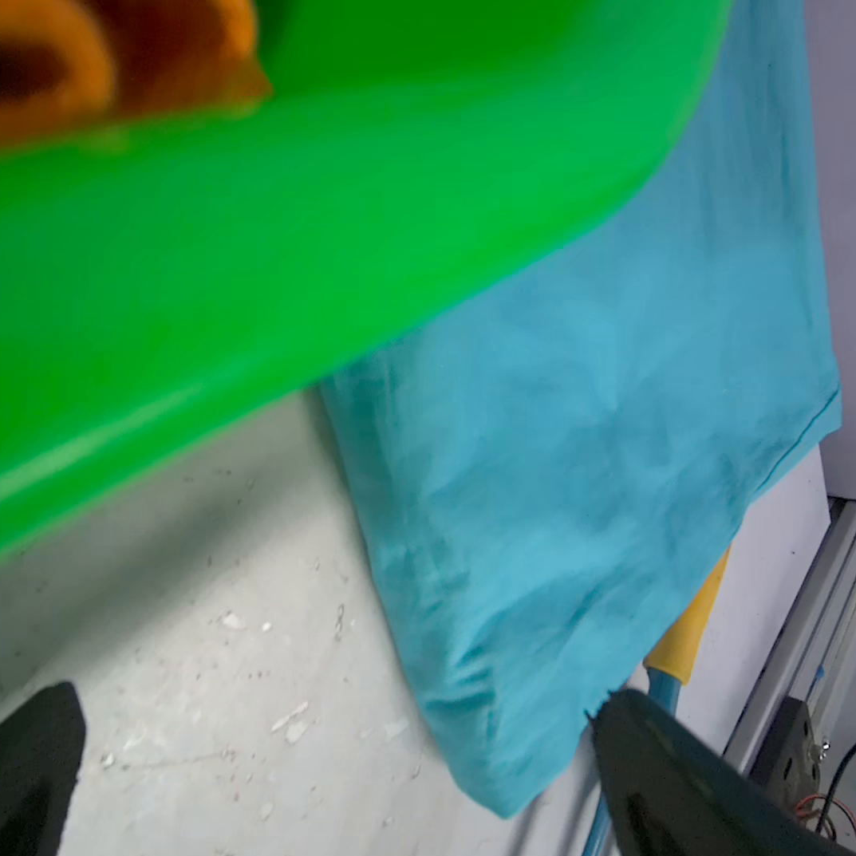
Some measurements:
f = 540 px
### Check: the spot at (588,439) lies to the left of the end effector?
no

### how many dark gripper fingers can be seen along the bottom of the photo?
two

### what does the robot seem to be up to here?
it looks like it's reaching down toward a piece of blue cloth on a white surface.

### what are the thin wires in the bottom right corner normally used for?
they carry power or signals between electrical parts.

